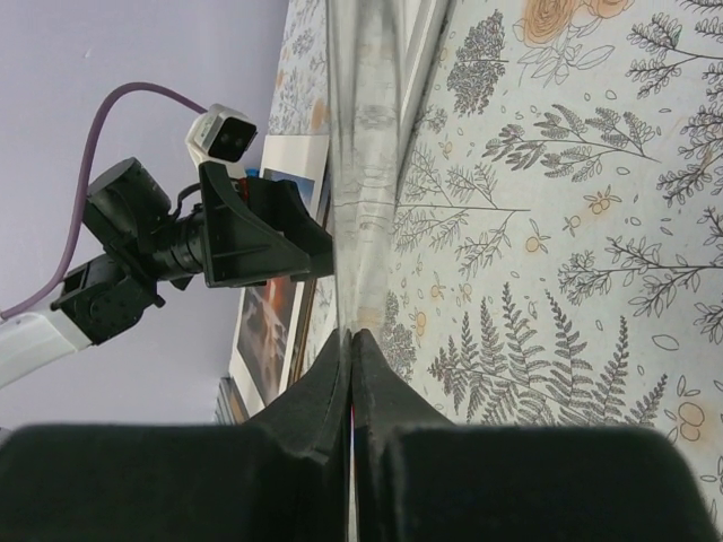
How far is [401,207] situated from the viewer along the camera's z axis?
0.381 m

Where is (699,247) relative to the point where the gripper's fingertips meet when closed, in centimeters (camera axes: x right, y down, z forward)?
(12.7, -2.9, 3.0)

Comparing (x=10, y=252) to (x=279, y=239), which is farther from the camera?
(x=10, y=252)

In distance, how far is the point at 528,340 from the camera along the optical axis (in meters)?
0.249

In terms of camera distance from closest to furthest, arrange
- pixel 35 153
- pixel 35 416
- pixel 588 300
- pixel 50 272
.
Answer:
pixel 588 300 → pixel 35 153 → pixel 50 272 → pixel 35 416

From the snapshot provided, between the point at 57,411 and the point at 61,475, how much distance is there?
997 mm

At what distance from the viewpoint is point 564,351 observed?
22.8 cm

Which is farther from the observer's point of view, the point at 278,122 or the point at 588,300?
the point at 278,122

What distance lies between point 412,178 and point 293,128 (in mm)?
350

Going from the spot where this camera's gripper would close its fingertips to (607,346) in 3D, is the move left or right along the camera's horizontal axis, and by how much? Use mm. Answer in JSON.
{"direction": "right", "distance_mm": 108}

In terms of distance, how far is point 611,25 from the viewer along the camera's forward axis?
22.2 centimetres

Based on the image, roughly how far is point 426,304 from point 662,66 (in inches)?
7.43

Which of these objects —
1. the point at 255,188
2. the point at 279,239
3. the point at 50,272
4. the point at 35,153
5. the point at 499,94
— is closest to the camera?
the point at 499,94

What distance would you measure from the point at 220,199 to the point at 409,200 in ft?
0.481

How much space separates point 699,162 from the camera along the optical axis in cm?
18.2

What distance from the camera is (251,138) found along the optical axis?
1.478ft

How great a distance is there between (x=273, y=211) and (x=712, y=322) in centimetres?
36.6

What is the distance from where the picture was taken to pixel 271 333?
0.652 m

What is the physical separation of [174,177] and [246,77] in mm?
206

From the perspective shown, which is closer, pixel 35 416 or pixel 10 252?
pixel 10 252

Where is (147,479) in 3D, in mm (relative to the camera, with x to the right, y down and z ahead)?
(-14, 13, 31)

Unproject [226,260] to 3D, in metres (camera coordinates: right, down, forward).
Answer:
(-0.107, -0.009, 0.386)

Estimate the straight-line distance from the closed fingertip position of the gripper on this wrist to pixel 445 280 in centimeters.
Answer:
17.8

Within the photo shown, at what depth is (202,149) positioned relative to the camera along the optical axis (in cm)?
42.6

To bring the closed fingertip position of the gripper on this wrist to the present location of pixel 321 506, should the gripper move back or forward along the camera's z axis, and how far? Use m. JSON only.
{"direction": "back", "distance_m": 0.096}

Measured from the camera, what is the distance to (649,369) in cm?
19.1

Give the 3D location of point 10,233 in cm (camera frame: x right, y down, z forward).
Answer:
(-54.3, -5.9, 74.1)
